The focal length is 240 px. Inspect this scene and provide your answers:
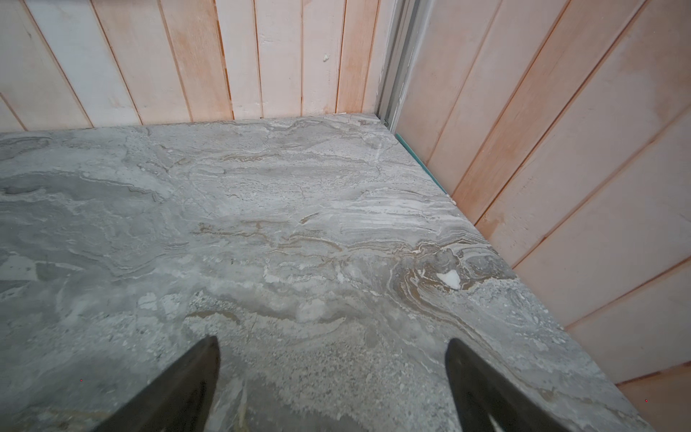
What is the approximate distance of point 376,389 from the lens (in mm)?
162

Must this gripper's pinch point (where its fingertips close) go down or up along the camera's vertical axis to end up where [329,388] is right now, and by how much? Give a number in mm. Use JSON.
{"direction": "down", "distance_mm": 57}

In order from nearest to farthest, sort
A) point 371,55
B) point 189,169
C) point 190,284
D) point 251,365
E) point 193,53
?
point 251,365
point 190,284
point 189,169
point 193,53
point 371,55

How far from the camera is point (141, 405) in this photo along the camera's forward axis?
0.061 meters

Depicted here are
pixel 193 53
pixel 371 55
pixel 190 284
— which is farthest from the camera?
pixel 371 55

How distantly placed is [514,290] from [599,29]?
0.214 m

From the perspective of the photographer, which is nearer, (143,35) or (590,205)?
(590,205)

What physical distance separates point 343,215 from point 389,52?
29.7 cm

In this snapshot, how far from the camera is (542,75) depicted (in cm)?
23.6

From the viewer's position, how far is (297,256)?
0.225 m

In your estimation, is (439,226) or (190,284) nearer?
(190,284)

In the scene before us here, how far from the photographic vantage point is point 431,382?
0.548 feet

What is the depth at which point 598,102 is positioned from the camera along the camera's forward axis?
0.668 feet

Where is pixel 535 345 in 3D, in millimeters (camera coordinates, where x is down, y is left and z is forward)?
(98, -162, 192)

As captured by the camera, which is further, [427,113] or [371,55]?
[371,55]

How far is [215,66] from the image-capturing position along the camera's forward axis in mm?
344

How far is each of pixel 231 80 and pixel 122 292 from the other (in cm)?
29.9

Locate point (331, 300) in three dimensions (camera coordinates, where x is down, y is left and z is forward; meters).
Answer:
(0.067, 0.000, 0.200)

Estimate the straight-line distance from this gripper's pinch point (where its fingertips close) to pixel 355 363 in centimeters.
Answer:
9.1

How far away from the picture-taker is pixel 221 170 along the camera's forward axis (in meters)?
0.300

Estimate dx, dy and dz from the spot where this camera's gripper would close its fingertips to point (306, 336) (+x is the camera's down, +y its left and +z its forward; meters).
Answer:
(0.035, 0.019, 0.084)

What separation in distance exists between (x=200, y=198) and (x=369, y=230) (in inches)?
7.31

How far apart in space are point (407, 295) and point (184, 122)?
38.1 centimetres

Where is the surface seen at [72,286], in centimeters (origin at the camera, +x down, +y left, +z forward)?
(5.3, 20.0, 18.6)

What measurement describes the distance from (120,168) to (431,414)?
378mm

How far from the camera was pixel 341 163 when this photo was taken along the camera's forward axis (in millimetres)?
336

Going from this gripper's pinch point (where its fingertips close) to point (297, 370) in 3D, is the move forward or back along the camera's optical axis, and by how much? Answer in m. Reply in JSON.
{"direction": "forward", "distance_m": 0.069}
